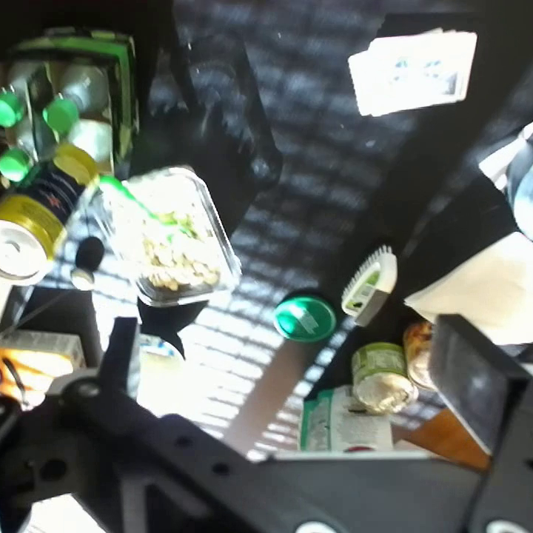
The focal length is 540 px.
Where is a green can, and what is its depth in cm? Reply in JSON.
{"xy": [381, 377], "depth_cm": 75.7}
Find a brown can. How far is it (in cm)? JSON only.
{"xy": [417, 353], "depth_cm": 74.1}
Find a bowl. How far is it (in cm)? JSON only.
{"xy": [161, 370], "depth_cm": 84.8}
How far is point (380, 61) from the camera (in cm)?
55.6
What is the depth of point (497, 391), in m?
0.127
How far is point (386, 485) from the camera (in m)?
0.089
